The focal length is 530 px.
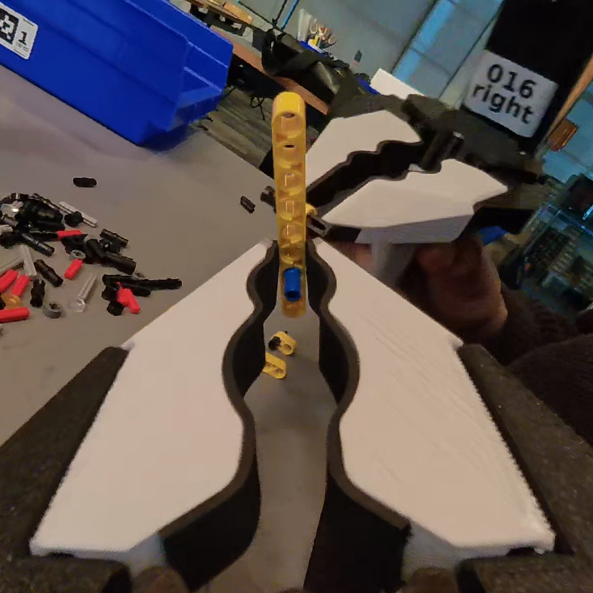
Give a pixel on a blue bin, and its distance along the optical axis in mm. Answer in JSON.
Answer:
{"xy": [104, 48], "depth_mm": 433}

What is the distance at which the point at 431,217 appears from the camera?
177 mm

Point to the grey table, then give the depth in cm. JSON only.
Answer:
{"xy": [76, 157], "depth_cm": 38.2}

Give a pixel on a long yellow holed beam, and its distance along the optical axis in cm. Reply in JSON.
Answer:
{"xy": [289, 171], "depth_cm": 12.5}

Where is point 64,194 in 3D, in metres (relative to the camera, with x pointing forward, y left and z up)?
(0.330, 0.144, 0.063)

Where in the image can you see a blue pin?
(289,280)

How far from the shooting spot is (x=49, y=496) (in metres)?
0.069

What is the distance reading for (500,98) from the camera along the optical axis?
257mm

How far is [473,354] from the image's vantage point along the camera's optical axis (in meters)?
0.094

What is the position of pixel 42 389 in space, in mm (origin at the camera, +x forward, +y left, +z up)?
(200, 96, -35)

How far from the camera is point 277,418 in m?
0.263

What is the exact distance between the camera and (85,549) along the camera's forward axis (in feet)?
0.208

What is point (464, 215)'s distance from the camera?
0.608ft

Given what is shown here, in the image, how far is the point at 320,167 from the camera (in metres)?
0.172
